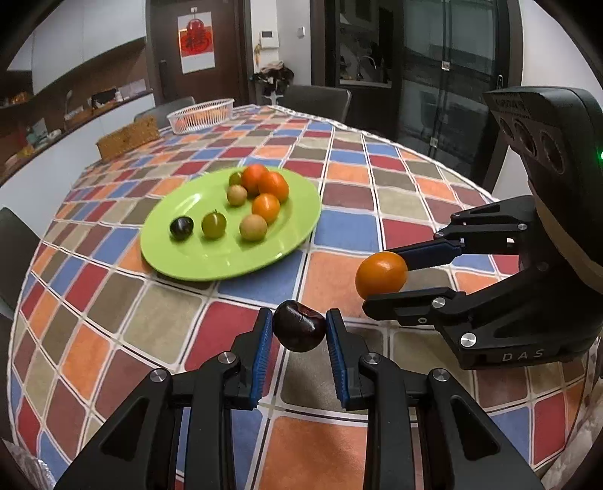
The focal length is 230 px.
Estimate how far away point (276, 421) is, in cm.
12.2
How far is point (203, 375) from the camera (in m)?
0.069
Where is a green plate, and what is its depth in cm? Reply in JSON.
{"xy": [198, 257], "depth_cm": 21.6}
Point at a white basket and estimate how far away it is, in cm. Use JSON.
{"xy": [193, 118], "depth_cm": 64.6}
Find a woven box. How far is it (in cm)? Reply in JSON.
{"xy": [143, 131], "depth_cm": 62.5}
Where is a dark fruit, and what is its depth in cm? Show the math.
Location: (298, 327)
Endpoints: (273, 315), (321, 340)
Span in pixels = √((321 - 273)² + (340 - 315)²) = 54 px
Real span ≈ 2.9 cm
Depth = focal length × real span / span in pixels = 230 × 2.9 / 54 = 12.4 cm
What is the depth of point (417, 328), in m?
0.166
